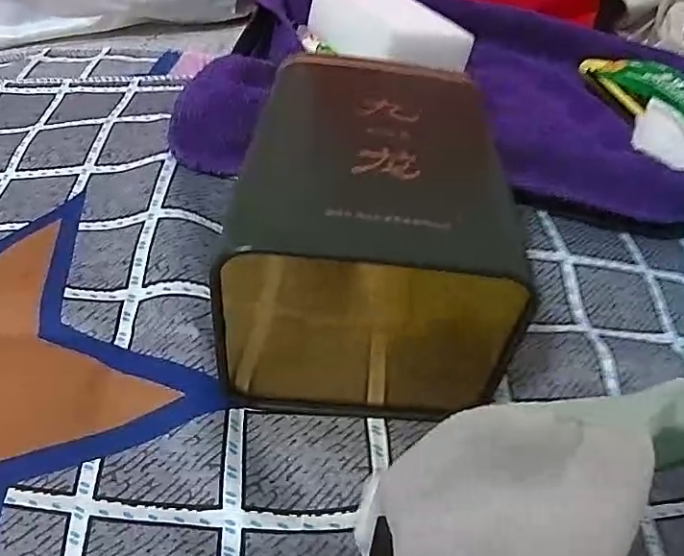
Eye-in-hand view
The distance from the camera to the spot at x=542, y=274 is 23.3cm.
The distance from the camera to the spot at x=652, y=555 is 14.7cm.
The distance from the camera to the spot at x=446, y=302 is 14.2cm.
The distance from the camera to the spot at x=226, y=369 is 16.5cm.
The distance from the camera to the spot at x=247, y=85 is 24.5cm.
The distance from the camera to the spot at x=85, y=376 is 17.3cm.
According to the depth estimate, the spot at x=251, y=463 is 15.9cm from the camera.
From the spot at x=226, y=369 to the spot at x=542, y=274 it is 13.6cm.
